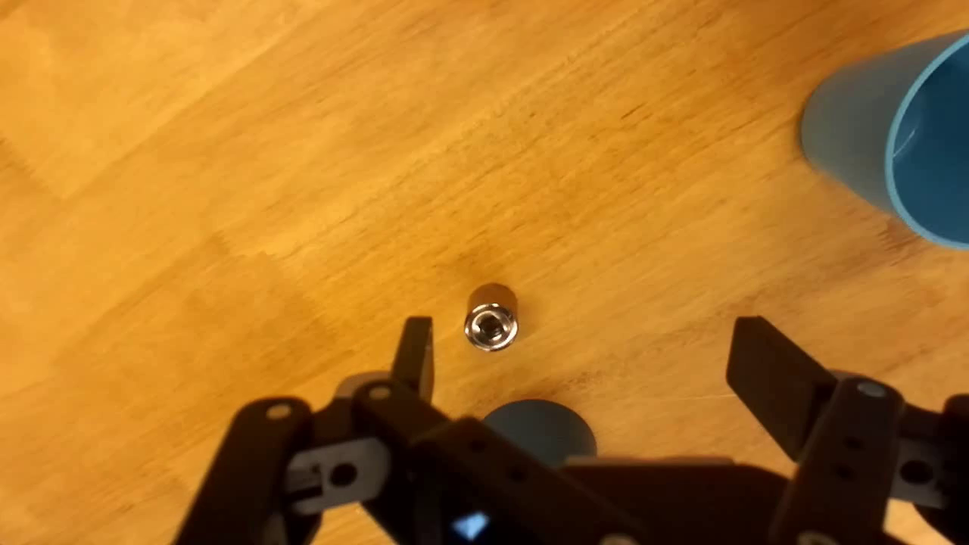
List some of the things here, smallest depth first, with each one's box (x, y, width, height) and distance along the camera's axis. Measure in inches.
1. blue plastic cup: [801, 30, 168, 219], 7.4 in
2. silver metal socket: [465, 283, 54, 68], 10.5 in
3. dark blue round object: [484, 400, 113, 67], 11.6 in

